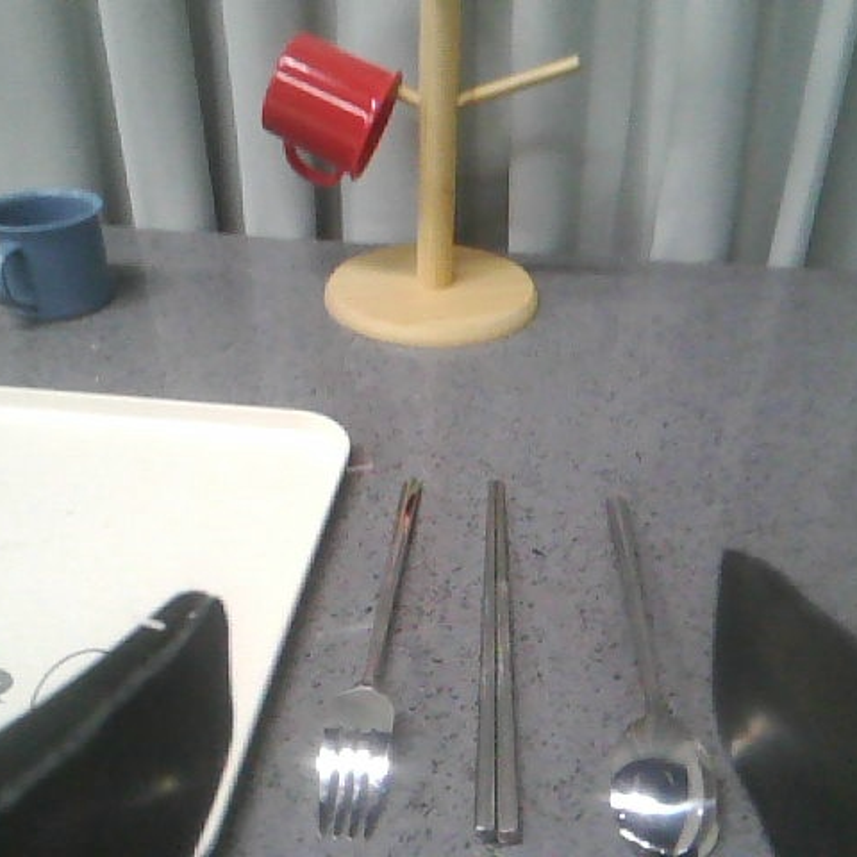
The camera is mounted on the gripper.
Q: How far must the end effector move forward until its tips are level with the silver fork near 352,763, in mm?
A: 141mm
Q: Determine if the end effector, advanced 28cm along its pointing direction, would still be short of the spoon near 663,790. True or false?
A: false
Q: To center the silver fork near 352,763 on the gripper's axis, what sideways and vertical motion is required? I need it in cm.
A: left by 4.1cm, then down by 14.8cm
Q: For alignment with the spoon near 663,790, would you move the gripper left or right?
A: right
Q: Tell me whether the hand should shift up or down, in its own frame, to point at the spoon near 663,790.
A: down
